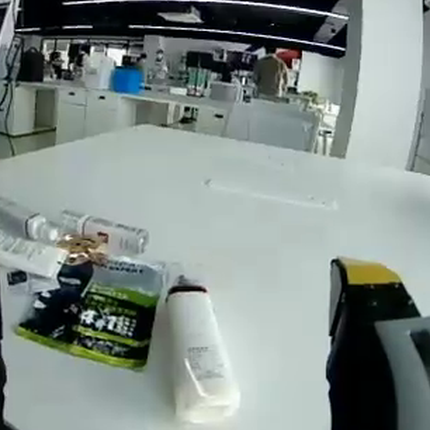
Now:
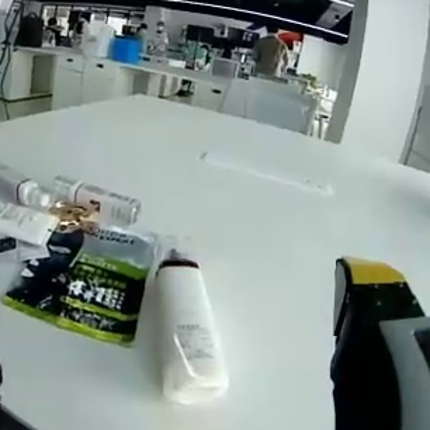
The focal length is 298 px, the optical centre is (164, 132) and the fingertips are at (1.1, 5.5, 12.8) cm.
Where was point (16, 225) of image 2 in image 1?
[25, 259]
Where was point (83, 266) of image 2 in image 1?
[94, 296]
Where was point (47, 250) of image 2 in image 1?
[57, 282]
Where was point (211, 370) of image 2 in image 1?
[221, 389]
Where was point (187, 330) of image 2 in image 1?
[197, 352]
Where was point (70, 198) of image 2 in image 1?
[79, 231]
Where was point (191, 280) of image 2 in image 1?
[200, 304]
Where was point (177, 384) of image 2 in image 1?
[189, 404]
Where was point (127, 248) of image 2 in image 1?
[136, 277]
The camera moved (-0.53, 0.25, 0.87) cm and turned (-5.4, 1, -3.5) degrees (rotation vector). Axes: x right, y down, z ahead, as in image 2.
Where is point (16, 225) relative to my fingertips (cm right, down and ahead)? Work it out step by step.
In image 1: (25, 259)
Lens distortion: too large to triangulate
Estimated depth ≈ 27.4 cm
Right of the camera ≈ -15.6 cm
Down from the camera ≈ 9.8 cm
Offset = (right, down, depth) − fingertips = (-15.6, 9.8, 27.4) − (1.1, 5.5, 12.8) = (-16.7, 4.3, 14.6) cm
If I closed now, would that point be between the fingertips? no
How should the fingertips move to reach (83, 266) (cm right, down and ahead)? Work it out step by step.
In image 1: (94, 296)
Lens distortion: too large to triangulate
Estimated depth ≈ 26.0 cm
Right of the camera ≈ -7.8 cm
Down from the camera ≈ 12.9 cm
Offset = (right, down, depth) − fingertips = (-7.8, 12.9, 26.0) − (1.1, 5.5, 12.8) = (-8.9, 7.4, 13.2) cm
If I closed now, would that point be between the fingertips? no
